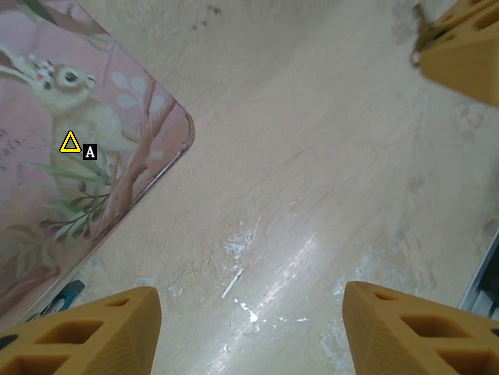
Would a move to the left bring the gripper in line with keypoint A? Yes.
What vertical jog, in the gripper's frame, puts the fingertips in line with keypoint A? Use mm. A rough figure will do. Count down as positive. -32
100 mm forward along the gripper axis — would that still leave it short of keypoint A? No.
